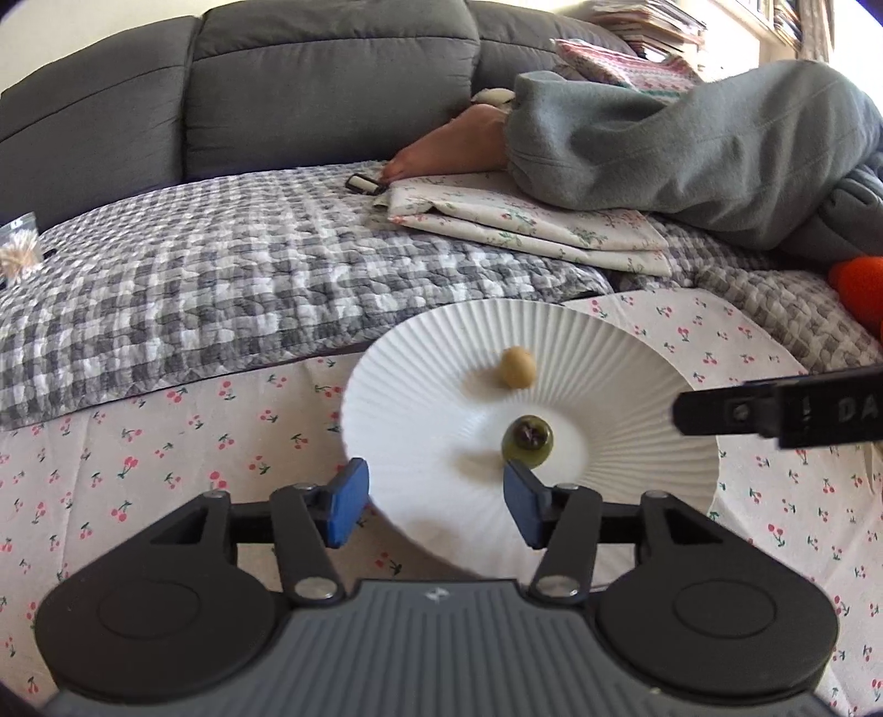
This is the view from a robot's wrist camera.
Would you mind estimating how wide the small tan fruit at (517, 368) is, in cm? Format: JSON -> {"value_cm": 2.7}
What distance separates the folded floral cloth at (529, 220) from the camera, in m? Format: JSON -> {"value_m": 0.372}
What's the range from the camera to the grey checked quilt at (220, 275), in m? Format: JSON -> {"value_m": 0.299}
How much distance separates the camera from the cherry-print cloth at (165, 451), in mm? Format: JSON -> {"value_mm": 228}
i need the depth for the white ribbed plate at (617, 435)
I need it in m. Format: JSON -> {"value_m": 0.241}
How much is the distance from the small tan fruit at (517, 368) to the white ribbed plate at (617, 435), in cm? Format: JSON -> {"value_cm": 7.9}
